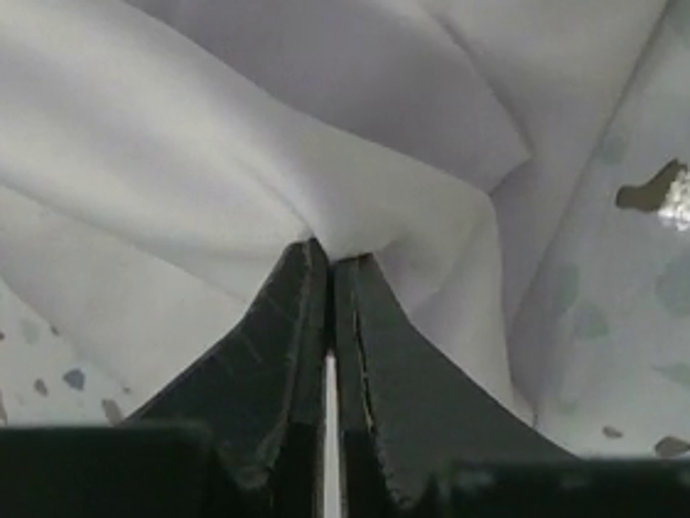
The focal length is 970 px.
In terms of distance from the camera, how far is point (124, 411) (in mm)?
386

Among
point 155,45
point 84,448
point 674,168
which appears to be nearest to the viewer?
point 84,448

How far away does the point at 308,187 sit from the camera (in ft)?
0.50

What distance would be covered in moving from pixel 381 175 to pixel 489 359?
0.07 meters

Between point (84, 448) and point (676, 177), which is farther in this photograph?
point (676, 177)

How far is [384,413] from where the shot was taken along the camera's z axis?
8.3 centimetres

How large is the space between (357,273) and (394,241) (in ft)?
0.11

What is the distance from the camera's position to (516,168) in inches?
8.95

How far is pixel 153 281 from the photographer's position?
25.3 cm

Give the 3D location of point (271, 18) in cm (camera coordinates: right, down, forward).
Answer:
(-2.0, -6.6, 25.9)

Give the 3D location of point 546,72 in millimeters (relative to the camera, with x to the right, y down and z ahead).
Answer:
(46, -43, 216)

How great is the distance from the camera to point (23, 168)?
196 millimetres

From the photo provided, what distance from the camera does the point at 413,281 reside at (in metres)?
0.17

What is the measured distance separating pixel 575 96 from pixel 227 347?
0.14m

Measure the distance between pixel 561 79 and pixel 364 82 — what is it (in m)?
0.05

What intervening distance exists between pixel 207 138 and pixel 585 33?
93 millimetres

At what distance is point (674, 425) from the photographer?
23.2cm

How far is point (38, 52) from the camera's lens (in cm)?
19.5

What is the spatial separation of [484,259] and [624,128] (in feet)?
0.17

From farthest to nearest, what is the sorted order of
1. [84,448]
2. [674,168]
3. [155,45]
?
[674,168]
[155,45]
[84,448]

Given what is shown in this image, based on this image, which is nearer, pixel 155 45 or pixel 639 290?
pixel 155 45

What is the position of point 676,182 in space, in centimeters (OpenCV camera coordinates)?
(7.4, -1.7, 21.5)
